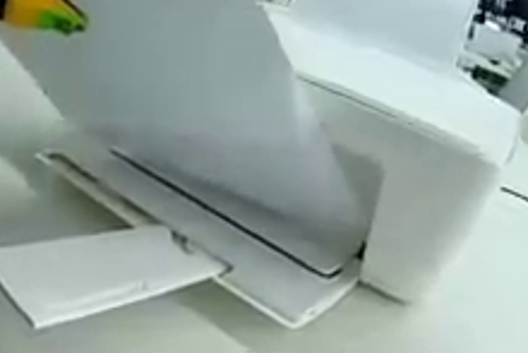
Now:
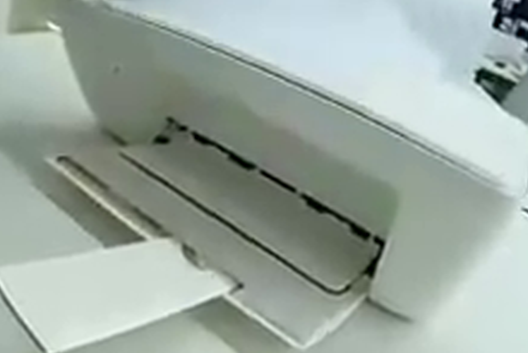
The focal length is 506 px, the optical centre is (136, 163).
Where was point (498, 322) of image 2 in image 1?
[494, 303]
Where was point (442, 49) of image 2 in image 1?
[422, 33]
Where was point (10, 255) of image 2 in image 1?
[2, 240]
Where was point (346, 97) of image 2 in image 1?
[325, 78]
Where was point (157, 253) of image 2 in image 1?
[147, 239]
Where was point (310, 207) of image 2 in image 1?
hidden
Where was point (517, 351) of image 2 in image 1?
[515, 331]
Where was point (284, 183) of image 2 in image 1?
hidden
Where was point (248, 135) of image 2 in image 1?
hidden
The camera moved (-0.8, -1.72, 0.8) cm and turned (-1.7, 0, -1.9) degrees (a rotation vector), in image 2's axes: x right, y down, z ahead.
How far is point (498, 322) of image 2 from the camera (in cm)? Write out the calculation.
Same point in image 1: (494, 303)
Lens distortion: too large to triangulate
Depth by eye ~ 34.2 cm
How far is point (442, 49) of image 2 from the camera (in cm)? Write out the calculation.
Same point in image 1: (422, 33)
Lens distortion: too large to triangulate
Depth by eye ~ 47.7 cm
